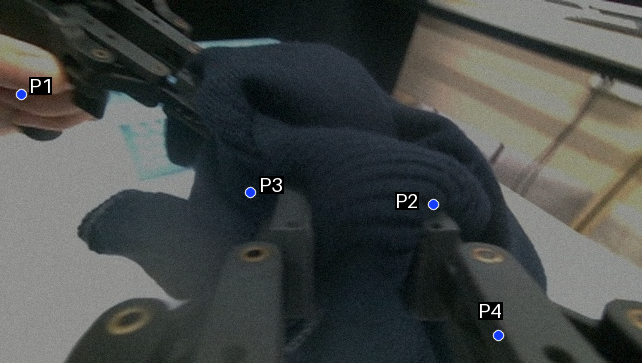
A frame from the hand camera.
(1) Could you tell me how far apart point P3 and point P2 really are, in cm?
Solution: 6.3 cm
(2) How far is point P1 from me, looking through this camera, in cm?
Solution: 17.4 cm
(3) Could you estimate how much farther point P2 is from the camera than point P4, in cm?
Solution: 3.5 cm
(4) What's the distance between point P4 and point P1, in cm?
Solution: 23.4 cm
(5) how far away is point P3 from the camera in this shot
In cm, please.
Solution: 11.7 cm
